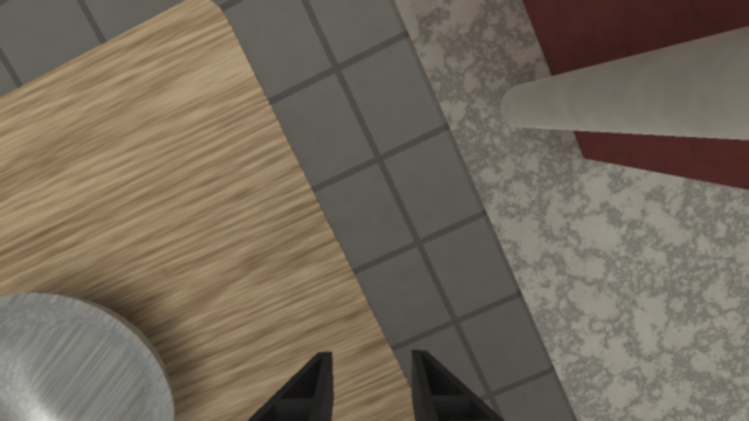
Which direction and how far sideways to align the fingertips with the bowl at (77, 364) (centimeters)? I'd say 11.4 cm to the left.
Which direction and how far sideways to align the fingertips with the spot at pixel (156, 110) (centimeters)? I'd say 7.7 cm to the left.
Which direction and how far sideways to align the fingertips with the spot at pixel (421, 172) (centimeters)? I'd say 1.9 cm to the right.
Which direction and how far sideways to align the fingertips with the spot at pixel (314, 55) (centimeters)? I'd say 2.0 cm to the left.
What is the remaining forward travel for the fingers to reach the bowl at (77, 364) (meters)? Approx. 0.063 m.
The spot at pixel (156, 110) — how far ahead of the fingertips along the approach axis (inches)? Approx. 2.6 in.
